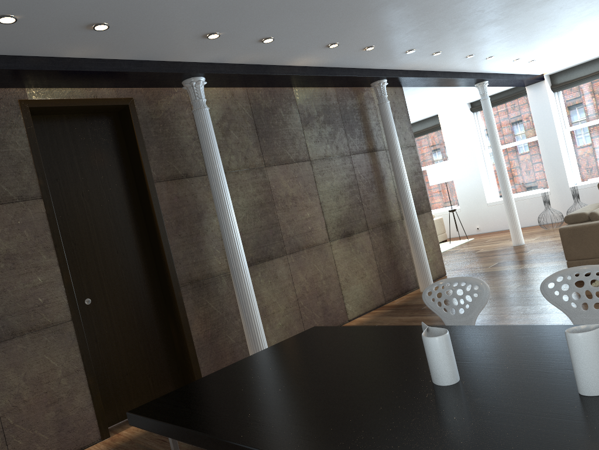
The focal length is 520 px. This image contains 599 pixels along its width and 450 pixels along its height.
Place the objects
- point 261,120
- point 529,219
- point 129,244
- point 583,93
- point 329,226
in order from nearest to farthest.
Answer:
point 129,244 < point 261,120 < point 329,226 < point 583,93 < point 529,219

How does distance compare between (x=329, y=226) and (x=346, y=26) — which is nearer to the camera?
(x=346, y=26)

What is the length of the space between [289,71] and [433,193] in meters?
8.34

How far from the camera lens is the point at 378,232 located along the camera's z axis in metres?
6.91

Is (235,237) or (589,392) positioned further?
(235,237)

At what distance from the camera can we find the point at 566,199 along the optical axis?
34.7 feet

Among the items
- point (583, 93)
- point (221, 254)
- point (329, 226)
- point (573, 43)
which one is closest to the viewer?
point (221, 254)

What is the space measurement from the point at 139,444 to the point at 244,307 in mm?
1520

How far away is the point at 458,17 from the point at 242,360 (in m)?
4.36

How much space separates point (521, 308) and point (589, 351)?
3980 mm

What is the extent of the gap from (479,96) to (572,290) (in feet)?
32.5

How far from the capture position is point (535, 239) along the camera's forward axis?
926 centimetres

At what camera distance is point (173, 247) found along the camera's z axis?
191 inches

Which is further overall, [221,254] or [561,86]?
[561,86]

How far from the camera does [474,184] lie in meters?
11.9

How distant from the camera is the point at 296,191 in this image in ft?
19.7

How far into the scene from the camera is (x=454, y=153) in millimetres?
12155

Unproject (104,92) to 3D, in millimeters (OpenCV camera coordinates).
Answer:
(-1739, -1176, 4624)

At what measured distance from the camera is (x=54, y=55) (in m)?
3.91

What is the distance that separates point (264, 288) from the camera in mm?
5498

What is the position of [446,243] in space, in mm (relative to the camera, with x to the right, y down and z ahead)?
(3300, 413, 11636)

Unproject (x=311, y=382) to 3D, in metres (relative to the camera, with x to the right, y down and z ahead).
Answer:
(0.05, 0.63, 2.07)

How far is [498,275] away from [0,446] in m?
5.86
